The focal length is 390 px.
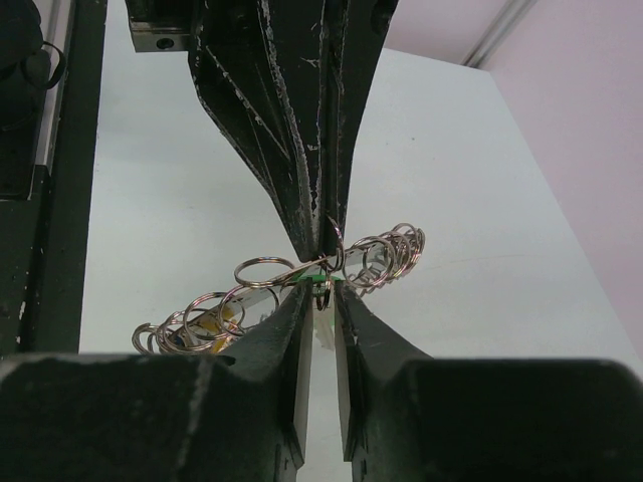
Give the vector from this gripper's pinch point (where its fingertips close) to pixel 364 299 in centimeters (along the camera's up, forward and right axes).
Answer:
(-4.6, 29.4, 4.4)

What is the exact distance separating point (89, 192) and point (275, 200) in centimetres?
33.8

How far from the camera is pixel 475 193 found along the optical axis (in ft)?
1.968

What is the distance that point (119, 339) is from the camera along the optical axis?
34.0 centimetres

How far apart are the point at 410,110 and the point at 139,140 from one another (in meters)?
0.415

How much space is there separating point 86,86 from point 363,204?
358 millimetres

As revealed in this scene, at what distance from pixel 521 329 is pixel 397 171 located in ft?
0.883

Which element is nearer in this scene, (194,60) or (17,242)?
(194,60)

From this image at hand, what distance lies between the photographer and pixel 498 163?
65.7 centimetres

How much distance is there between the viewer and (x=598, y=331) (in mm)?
546

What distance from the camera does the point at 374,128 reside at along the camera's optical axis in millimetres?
590

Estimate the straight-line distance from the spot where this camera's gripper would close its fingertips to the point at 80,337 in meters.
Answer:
0.283

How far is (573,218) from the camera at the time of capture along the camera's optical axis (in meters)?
0.638

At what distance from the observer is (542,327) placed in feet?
1.690

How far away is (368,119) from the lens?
59.4cm

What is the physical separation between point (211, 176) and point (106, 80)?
0.176 metres

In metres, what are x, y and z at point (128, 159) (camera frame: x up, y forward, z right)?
(0.092, 0.425, -0.216)

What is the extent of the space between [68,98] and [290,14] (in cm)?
45.1

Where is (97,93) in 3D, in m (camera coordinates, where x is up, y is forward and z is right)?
(0.176, 0.456, -0.267)

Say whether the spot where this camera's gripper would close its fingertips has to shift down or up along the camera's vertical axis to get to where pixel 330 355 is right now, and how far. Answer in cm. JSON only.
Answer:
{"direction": "down", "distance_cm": 9.7}

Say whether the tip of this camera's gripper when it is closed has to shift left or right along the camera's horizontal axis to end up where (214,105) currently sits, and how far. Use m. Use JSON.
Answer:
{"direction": "left", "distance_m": 0.041}

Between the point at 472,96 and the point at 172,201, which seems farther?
the point at 472,96

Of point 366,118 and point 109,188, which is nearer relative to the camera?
point 109,188

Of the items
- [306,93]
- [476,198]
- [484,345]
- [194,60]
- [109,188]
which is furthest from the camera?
[476,198]

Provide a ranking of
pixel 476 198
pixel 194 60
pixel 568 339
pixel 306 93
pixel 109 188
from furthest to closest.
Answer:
pixel 476 198
pixel 568 339
pixel 109 188
pixel 194 60
pixel 306 93

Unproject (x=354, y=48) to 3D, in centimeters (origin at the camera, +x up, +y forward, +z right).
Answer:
(5.8, 11.5, 0.8)

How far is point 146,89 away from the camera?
0.476 meters
